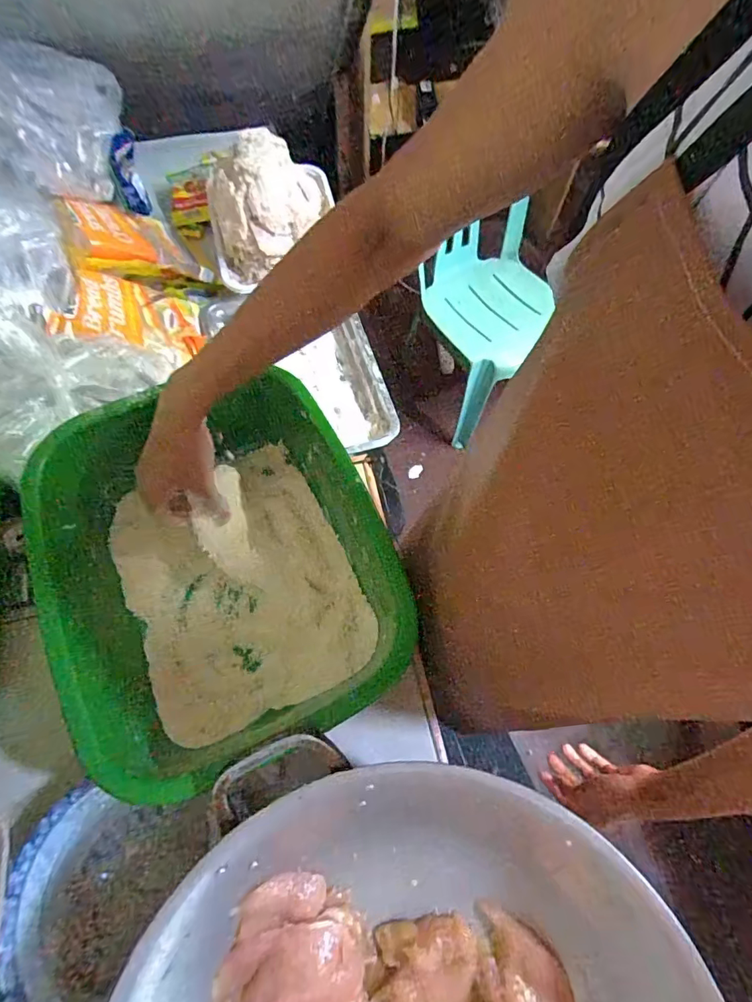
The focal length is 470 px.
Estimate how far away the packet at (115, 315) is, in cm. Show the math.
Opposite edges: (47, 312), (204, 345)
Actual size: about 24.5 cm
Size in pixels = sqrt((204 - 47)^2 + (345 - 312)^2) = 160 px
Distance = focal length * actual size / size in pixels = 470 * 24.5 / 160 = 72.0 cm
